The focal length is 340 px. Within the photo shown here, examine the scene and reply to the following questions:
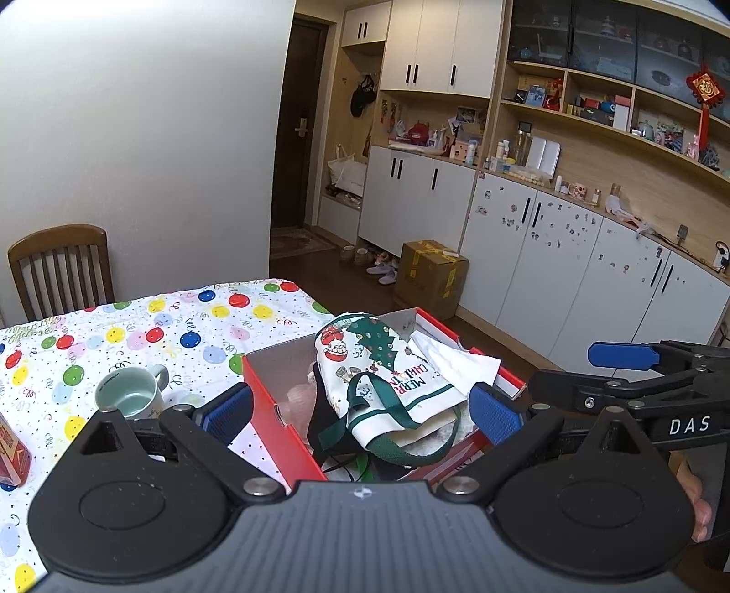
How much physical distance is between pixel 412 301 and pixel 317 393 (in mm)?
1861

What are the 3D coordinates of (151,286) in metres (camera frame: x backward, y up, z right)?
(-1.231, 0.072, -0.874)

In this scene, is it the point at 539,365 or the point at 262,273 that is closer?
the point at 262,273

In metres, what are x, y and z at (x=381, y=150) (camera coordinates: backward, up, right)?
(-2.484, 1.201, 0.155)

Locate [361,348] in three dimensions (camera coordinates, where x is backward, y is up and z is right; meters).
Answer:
(-0.378, -0.049, 0.000)

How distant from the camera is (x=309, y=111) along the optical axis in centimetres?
288.8

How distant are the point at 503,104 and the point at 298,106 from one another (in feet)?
6.326

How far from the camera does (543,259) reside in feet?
5.624

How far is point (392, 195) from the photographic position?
2.511 m

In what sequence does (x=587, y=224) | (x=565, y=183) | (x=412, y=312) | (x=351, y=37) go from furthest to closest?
1. (x=351, y=37)
2. (x=565, y=183)
3. (x=587, y=224)
4. (x=412, y=312)

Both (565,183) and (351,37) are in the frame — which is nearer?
(565,183)

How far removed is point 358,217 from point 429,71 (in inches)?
54.24

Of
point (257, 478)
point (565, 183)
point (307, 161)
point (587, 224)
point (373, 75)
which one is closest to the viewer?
point (257, 478)

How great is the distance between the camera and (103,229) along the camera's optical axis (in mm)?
993

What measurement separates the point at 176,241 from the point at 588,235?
1953 millimetres

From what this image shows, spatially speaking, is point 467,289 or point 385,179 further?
point 385,179

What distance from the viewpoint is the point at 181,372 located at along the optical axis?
18.47 inches

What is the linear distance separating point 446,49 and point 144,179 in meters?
1.998

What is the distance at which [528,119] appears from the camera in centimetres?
181.1

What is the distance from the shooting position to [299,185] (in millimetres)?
3227

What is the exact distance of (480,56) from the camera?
1619 mm

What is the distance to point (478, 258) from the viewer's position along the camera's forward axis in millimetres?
2053

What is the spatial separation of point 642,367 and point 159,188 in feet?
4.613
